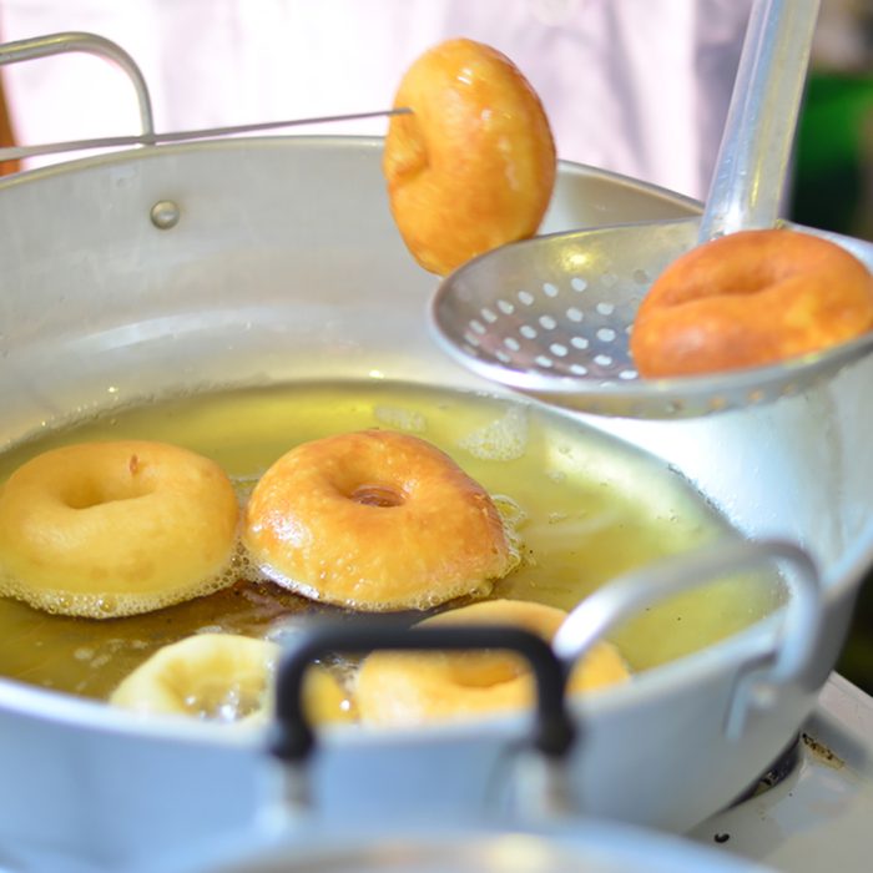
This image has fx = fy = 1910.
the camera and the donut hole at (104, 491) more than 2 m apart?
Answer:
No
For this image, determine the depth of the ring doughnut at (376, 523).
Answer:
Approximately 0.699 m
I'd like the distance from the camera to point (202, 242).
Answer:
Approximately 0.848 m
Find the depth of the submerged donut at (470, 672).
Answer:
Approximately 0.603 m
